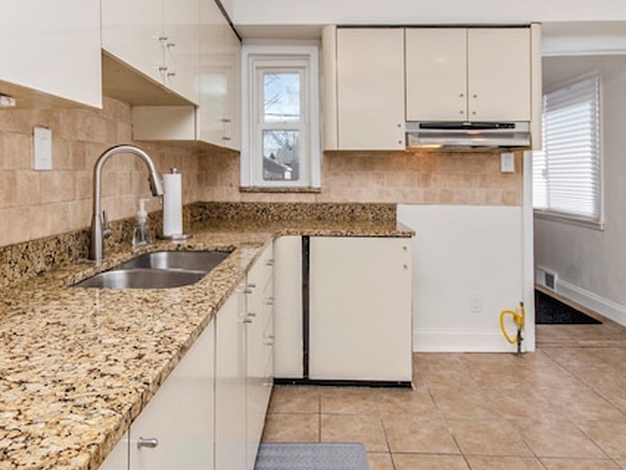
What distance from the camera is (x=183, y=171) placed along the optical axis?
3040mm

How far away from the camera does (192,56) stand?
2.06 metres

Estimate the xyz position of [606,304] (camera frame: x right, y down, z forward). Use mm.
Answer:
(2388, 559, 4412)

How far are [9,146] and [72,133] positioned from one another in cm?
37

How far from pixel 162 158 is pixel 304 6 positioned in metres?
1.28

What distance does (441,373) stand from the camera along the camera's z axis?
10.3ft

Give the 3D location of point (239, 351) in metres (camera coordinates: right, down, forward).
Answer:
(-0.23, 0.36, 1.61)

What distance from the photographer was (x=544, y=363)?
3.32 meters

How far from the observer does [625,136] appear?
13.4 feet

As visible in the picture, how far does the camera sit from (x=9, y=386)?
0.68 meters

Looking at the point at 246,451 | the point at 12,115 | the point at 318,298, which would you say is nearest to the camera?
the point at 12,115

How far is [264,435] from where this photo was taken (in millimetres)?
2337

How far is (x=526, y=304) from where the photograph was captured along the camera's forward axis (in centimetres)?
350

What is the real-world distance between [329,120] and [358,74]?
32cm

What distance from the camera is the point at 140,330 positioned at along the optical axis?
96cm

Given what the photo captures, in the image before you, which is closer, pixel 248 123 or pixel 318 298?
pixel 318 298

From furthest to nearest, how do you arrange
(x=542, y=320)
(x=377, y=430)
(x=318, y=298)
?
(x=542, y=320)
(x=318, y=298)
(x=377, y=430)

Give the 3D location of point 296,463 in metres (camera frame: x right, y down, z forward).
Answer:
(-0.07, 0.92, 2.11)

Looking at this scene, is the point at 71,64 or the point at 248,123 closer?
the point at 71,64

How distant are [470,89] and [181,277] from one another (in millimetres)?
2103

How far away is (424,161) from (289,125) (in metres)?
0.95

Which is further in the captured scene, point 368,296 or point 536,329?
point 536,329

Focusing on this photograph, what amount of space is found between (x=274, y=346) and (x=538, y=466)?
134 cm
